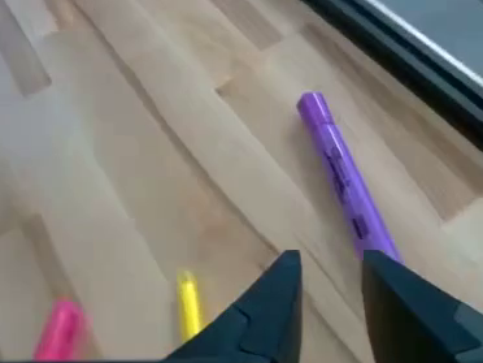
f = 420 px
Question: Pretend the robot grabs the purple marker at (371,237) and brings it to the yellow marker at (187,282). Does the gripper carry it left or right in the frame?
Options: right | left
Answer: left

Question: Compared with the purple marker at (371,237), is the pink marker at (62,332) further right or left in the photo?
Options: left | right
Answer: left

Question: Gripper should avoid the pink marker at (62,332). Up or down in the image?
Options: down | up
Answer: up

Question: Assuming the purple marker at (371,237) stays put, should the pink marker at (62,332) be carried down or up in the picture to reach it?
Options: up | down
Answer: up

